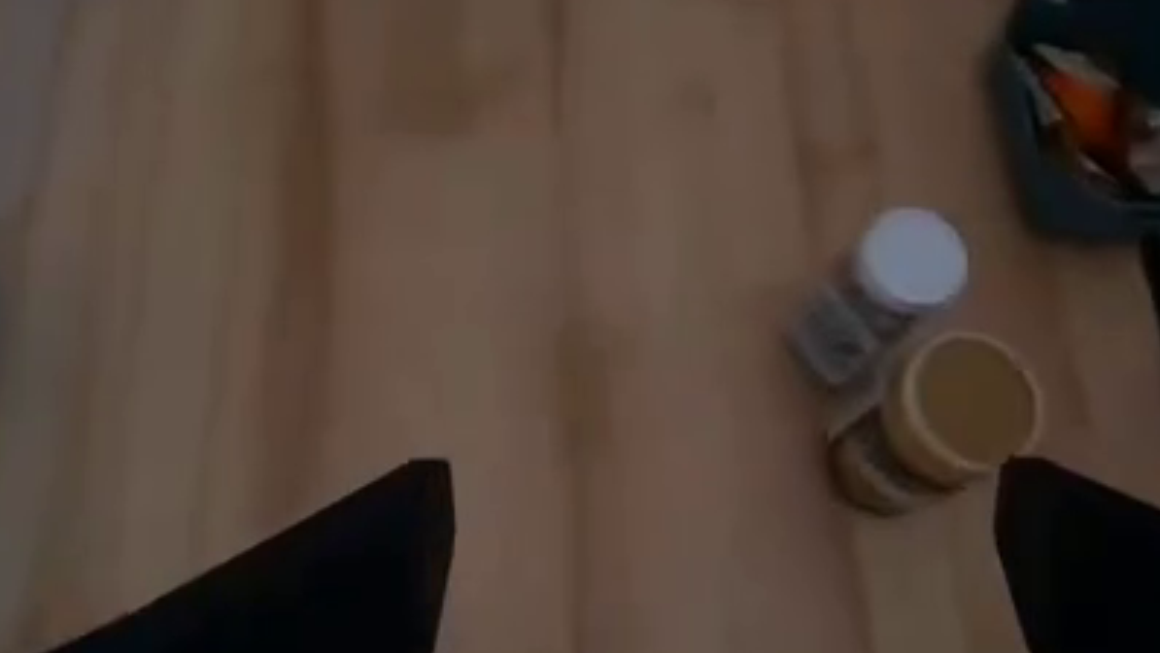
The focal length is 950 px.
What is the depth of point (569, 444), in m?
0.455
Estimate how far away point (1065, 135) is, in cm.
51.2
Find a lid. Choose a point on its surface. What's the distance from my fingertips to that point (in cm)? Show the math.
Where the fingertips would meet: pixel (735, 509), depth ≈ 11.0 cm
Lid: pixel (910, 257), depth ≈ 39.6 cm
Forward = object depth - fingertip depth = 39.6 - 11.0 = 28.6 cm
Right of the fingertips ≈ 10.0 cm
Down from the fingertips ≈ -5.5 cm
Total distance = sqrt(forward^2 + right^2 + down^2) = sqrt(28.6^2 + 10.0^2 + (-5.5)^2) = 30.8 cm
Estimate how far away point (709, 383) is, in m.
0.477
